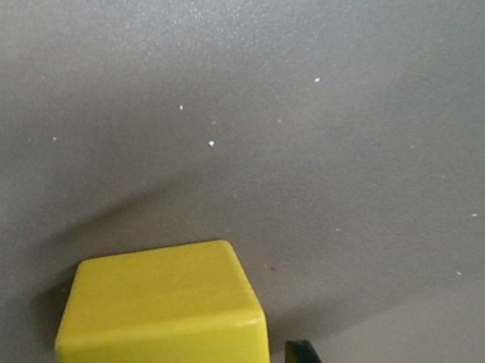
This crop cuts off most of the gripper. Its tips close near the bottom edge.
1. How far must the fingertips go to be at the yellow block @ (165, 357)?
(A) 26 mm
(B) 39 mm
B
